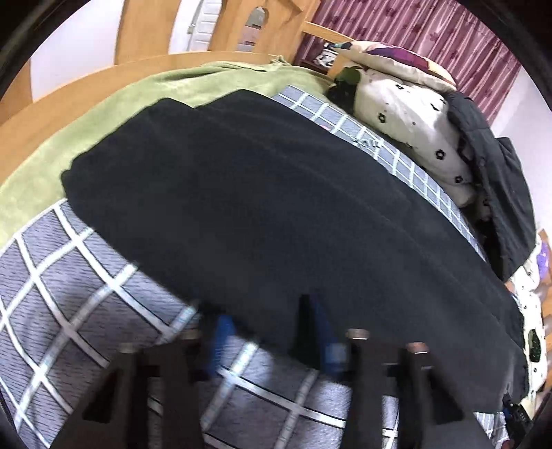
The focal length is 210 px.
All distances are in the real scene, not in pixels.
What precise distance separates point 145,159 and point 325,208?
131 millimetres

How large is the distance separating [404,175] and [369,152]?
0.085m

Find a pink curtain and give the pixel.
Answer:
[414, 31]

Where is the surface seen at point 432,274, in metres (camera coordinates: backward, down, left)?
(-0.158, 0.033, -0.152)

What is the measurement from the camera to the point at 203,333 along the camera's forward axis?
0.080 m

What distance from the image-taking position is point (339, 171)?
223 mm

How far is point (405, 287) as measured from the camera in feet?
0.463

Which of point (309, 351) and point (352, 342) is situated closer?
point (352, 342)

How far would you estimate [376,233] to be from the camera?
154mm

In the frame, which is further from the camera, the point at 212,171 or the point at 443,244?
the point at 443,244

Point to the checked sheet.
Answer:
(69, 294)

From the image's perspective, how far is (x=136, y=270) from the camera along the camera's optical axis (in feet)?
0.324

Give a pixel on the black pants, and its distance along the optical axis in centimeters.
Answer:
(276, 207), 13.2 centimeters

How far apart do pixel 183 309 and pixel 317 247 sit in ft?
0.286

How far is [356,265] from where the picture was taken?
135 millimetres

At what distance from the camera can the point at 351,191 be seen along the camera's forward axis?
0.208 meters

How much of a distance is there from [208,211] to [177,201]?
0.021 metres

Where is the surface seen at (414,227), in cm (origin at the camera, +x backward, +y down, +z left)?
(-22.2, -1.6, -17.7)

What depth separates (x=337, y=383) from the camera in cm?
10.2

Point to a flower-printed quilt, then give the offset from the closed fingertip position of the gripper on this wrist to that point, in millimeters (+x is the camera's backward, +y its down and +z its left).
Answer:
(407, 114), offset (-223, -325, -313)

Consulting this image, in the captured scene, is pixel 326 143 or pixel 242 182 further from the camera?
pixel 326 143

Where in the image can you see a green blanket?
(103,114)
